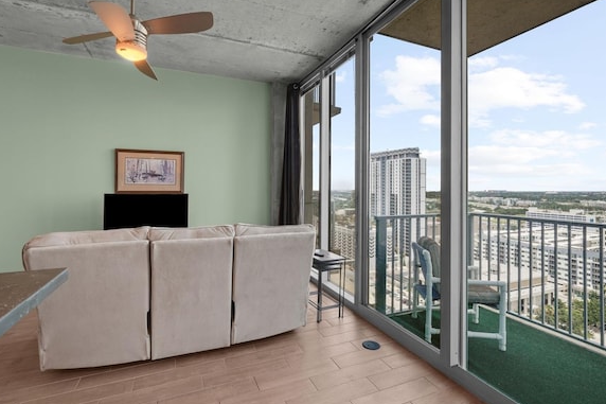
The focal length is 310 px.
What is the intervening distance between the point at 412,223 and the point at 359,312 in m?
1.06

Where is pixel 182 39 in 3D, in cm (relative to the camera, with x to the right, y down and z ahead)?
(-134, -181, 341)

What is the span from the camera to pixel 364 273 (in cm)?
311

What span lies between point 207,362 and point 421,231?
1.93 m

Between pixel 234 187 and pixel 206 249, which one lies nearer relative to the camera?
pixel 206 249

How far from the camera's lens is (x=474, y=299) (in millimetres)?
2145

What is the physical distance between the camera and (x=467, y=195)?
2.07 meters

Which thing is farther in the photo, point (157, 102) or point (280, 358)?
point (157, 102)

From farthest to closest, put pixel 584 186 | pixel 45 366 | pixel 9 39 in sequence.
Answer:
pixel 9 39
pixel 45 366
pixel 584 186

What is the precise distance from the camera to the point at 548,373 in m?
1.90

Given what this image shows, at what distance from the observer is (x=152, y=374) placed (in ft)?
6.80

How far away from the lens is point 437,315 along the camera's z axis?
240cm

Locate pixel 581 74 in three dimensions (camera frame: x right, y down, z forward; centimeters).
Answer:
(137, -63, 153)

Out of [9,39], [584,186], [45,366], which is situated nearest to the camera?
[584,186]

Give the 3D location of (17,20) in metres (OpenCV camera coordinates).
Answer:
(-2.86, -1.82, 3.04)

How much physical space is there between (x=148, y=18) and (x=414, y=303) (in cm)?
368

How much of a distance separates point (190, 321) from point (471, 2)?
2.92 m

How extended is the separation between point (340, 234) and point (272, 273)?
1505 millimetres

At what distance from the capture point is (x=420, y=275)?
2.66 metres

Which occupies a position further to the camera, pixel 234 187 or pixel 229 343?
pixel 234 187

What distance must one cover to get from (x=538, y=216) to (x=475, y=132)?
65 centimetres

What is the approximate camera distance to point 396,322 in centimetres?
268

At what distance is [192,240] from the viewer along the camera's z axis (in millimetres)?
2141
